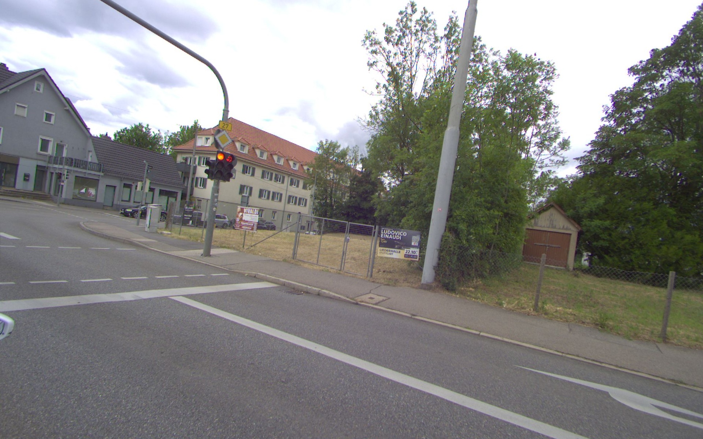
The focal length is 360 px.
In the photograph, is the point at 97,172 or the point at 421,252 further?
the point at 97,172

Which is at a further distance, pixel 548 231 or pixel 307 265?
pixel 548 231

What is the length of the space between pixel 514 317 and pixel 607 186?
17391mm

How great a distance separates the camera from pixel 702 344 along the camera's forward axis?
684 centimetres

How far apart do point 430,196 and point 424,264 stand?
6.81ft

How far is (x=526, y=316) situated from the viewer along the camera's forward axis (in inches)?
308

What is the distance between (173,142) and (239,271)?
57310mm

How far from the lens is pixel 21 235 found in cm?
1088

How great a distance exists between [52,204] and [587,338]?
41429 millimetres

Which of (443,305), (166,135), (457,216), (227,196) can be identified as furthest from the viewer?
(166,135)

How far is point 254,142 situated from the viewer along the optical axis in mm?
55955

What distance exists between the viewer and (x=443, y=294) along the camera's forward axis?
903 centimetres

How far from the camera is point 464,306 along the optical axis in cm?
826

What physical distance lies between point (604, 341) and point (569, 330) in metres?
0.58

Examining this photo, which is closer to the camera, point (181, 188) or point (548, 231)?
point (548, 231)

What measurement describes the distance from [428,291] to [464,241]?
168cm

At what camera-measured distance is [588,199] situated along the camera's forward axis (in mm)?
20755

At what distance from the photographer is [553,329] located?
7055 millimetres

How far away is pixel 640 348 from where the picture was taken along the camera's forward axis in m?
6.42

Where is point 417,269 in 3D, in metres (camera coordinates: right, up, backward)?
(2.25, -1.33, -12.55)

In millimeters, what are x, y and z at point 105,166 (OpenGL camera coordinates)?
(-25612, 6248, -37381)

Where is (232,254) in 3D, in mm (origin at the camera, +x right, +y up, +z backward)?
(-4143, -827, -12412)

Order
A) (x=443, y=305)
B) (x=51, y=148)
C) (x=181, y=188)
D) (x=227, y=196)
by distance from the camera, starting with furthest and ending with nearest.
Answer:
(x=227, y=196), (x=181, y=188), (x=51, y=148), (x=443, y=305)
